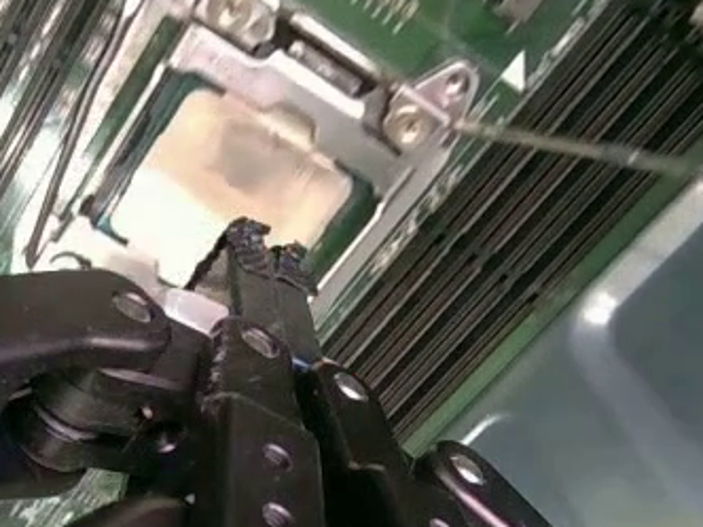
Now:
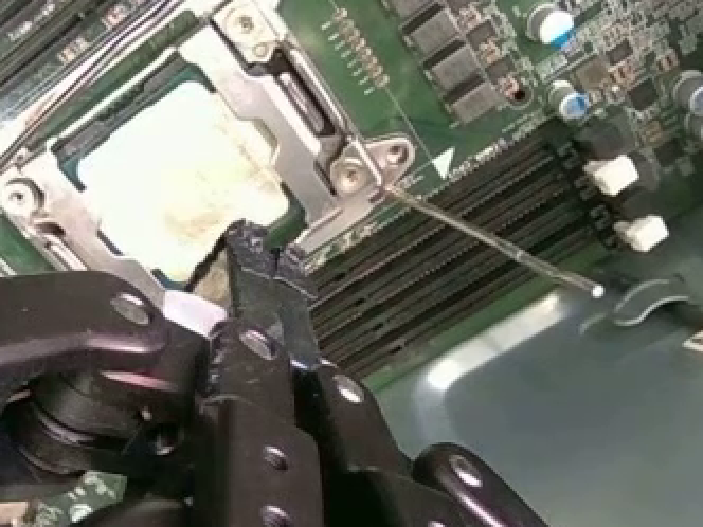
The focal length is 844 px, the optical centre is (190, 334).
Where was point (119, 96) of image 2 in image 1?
[128, 133]
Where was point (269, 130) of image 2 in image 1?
[300, 110]
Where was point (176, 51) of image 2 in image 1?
[169, 65]
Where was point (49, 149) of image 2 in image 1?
[78, 212]
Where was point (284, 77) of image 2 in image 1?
[296, 47]
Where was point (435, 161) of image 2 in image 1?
[505, 75]
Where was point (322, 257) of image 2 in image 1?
[412, 223]
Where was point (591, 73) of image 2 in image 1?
out of view
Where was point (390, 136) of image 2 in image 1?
[442, 66]
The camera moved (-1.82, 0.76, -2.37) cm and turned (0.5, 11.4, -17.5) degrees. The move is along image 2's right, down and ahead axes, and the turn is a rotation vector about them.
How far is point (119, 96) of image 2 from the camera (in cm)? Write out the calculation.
Same point in image 1: (128, 133)
Lens distortion: small
With the camera's turn undone = (128, 133) rotated by (-0.5, -11.4, 17.5) degrees = (22, 100)
Shift in x = 22 - 119 = -97 px
Pixels from centre = 22 - 190 = -168 px
Depth = (focal length * move right - pixels from centre * move ahead) / shift = (844 * (-1.82) - (-168) * (-2.37)) / (-97) = (-1536.08 - 398.16) / (-97) = -1934.24 / (-97) = 19.9 cm
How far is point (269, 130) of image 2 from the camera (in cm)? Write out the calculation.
Same point in image 1: (300, 110)
Lens distortion: small
With the camera's turn undone = (300, 110) rotated by (-0.5, -11.4, 17.5) degrees = (194, 138)
Shift in x = 194 - 269 = -75 px
Pixels from centre = 194 - 190 = 4 px
Depth = (focal length * move right - pixels from centre * move ahead) / shift = (844 * (-1.82) - 4 * (-2.37)) / (-75) = (-1536.08 - (-9.48)) / (-75) = -1526.6 / (-75) = 20.4 cm
